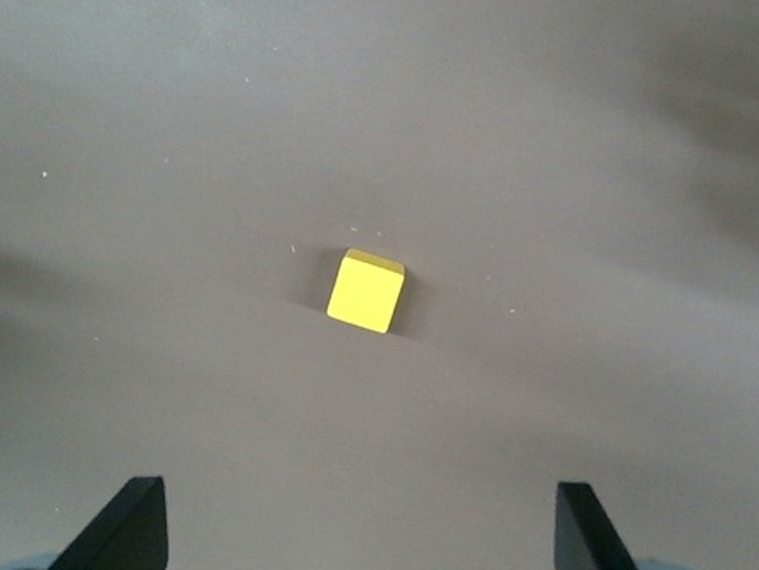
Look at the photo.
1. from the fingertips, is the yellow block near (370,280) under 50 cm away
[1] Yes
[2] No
1
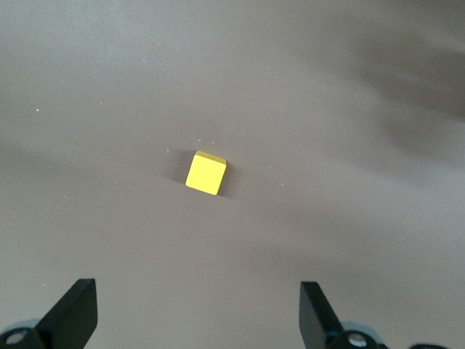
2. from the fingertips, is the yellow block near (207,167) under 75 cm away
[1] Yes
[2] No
1
